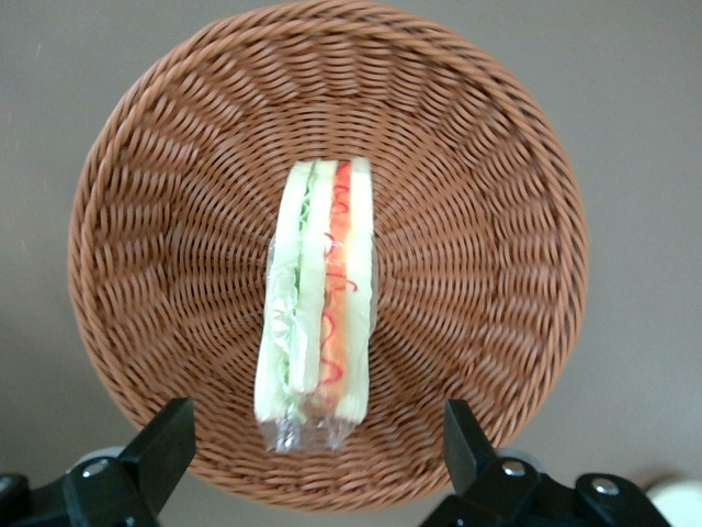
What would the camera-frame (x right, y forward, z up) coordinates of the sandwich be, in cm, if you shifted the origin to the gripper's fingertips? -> -0.4, 2.1, 3.8
